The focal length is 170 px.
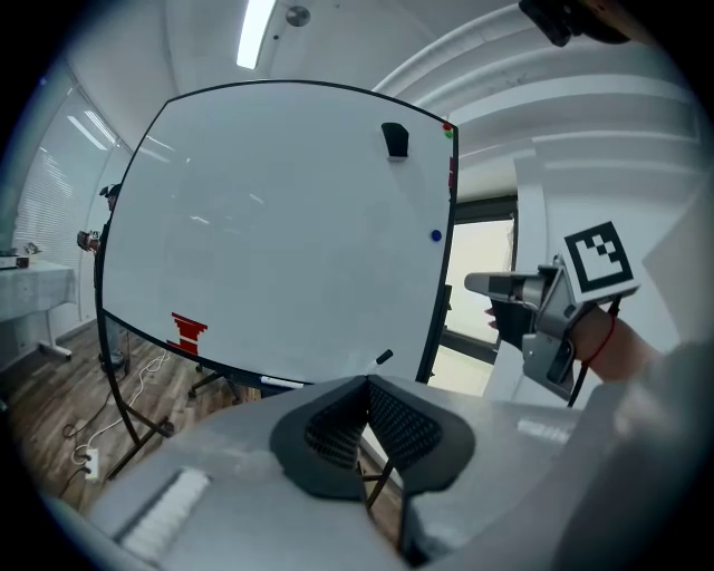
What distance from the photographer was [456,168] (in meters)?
0.414

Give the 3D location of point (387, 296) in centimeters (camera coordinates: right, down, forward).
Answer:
(6.5, 1.8, 40.1)

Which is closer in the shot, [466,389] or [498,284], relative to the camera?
[498,284]

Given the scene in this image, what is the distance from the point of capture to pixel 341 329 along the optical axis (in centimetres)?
38.6

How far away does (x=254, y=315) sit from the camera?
1.147 ft

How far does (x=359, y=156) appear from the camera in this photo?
0.363 meters

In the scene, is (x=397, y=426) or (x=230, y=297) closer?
(x=397, y=426)

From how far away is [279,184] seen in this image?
0.336 meters

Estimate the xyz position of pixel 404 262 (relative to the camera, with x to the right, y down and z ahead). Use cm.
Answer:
(10.7, -6.4, 40.2)

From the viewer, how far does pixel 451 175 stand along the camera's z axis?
1.352ft

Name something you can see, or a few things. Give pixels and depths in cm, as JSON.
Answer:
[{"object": "magnet", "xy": [435, 234], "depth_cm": 41.4}]

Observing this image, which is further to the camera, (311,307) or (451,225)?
(451,225)

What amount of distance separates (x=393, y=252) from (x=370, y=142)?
0.310 metres

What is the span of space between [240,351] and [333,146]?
1.845 feet

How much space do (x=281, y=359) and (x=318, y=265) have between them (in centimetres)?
24.2

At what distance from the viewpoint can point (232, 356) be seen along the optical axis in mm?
345

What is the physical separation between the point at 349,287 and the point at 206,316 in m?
0.364

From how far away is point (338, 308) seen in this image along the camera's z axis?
382 millimetres
